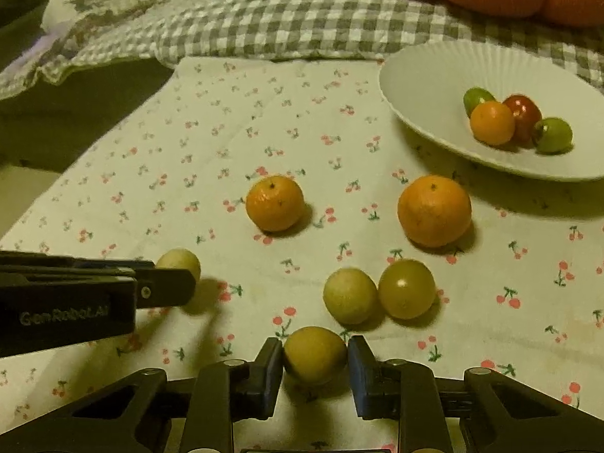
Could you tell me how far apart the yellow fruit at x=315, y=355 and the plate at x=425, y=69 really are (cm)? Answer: About 27.3 centimeters
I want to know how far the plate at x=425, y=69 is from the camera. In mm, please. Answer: About 295 millimeters
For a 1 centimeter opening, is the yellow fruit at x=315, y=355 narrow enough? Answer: No
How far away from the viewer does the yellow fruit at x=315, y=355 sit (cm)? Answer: About 12.8 centimeters
